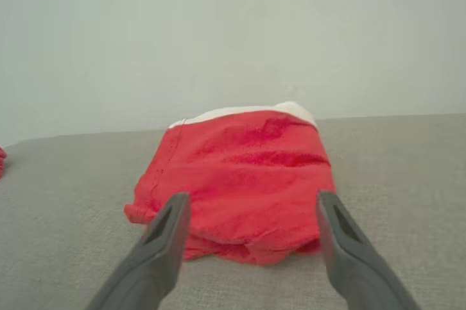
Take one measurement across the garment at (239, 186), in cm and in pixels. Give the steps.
Physical size ≈ 15.9 cm
Opposite edges: (135, 197), (332, 178)
Size in pixels = √((332 − 135)² + (197 − 178)²) = 198 px
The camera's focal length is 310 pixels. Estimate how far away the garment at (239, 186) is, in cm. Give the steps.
Depth = focal length × physical size / size in pixels = 310 × 15.9 / 198 = 24.9 cm
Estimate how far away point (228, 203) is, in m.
0.226
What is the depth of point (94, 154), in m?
0.451
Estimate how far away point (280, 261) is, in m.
0.226
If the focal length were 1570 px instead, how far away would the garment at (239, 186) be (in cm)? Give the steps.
Depth = focal length × physical size / size in pixels = 1570 × 15.9 / 198 = 126.1 cm
